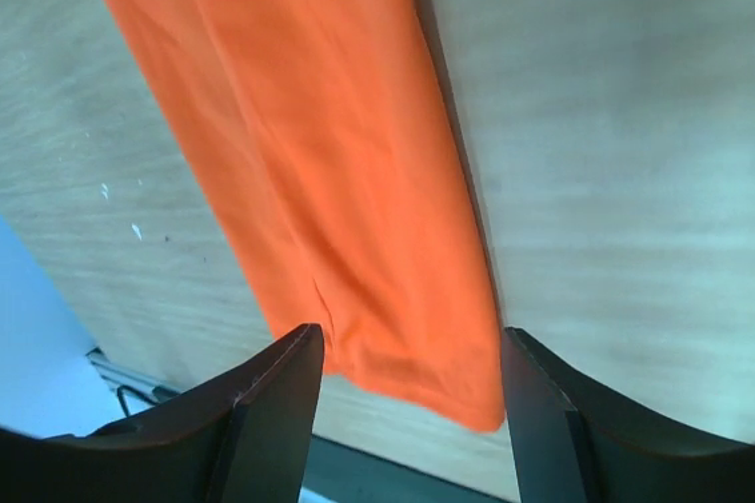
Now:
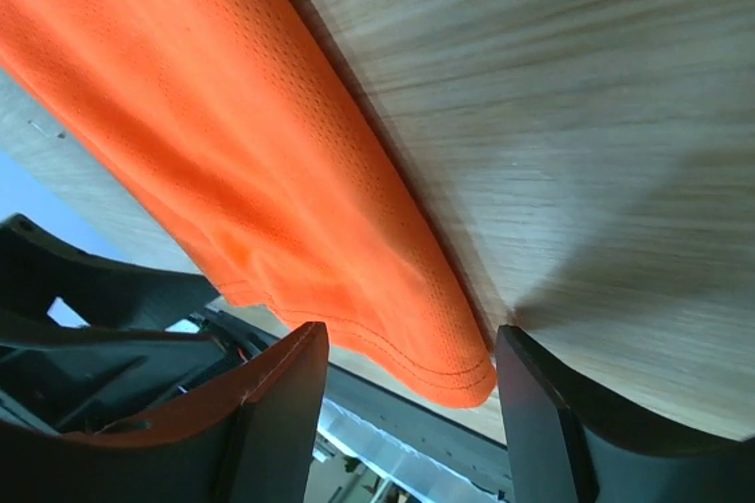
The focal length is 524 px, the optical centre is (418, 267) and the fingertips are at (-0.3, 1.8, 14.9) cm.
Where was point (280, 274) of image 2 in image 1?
[370, 349]
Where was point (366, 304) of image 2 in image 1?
[428, 370]
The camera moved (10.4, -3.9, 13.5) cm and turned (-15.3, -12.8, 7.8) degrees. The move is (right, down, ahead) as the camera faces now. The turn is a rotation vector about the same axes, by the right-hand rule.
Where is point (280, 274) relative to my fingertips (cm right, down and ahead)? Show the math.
Match in image 1: (370, 349)
Lens distortion: small
Corrected for the turn = (370, 349) rotated by (15.3, 12.8, -7.8) degrees = (490, 206)
Disparity in x = 490 − 280 = 210 px
Pixels from centre = 490 − 418 = 72 px
Depth = (focal length × move right − pixels from centre × move ahead) ÷ disparity = (524 × 10.4 − 72 × 13.5) ÷ 210 = (5449.6 − 972) ÷ 210 = 4477.6 ÷ 210 = 21.3 cm
Right of the camera = (x − centre x) × depth ÷ focal length = (280 − 418) × 21.3 ÷ 524 = -5.6 cm
Down from the camera = (y − centre y) × depth ÷ focal length = (274 − 267) × 21.3 ÷ 524 = 0.3 cm
From the fingertips = (right, down, depth) − fingertips = (-5.6, 0.3, 21.3) − (-0.3, 1.8, 14.9) = (-5.3, -1.5, 6.4) cm
Between the fingers? no
